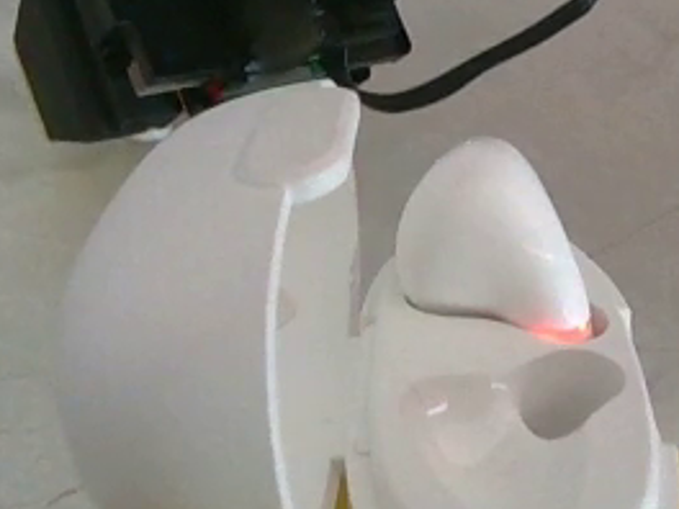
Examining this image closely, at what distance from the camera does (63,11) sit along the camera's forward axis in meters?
0.311

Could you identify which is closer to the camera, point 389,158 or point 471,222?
point 471,222

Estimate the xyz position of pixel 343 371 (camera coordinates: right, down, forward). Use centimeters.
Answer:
(0.0, 0.8, 7.3)

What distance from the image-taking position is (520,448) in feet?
0.221

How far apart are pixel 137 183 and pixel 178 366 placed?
0.052ft

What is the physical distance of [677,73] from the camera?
1.449 feet

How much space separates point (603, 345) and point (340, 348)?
1.9 centimetres

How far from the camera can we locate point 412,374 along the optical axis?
0.071 m

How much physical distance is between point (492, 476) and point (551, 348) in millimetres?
12

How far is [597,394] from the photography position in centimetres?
7.2

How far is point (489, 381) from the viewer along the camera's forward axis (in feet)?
0.232

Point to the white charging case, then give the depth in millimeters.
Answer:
(513, 502), 64 millimeters

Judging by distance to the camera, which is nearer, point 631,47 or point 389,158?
point 389,158

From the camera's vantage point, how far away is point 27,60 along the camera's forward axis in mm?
335

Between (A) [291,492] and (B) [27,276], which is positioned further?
(B) [27,276]

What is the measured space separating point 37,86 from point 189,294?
286mm

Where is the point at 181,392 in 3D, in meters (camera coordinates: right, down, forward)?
(-0.009, 0.008, 0.064)

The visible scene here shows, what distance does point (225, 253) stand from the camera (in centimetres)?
6.7
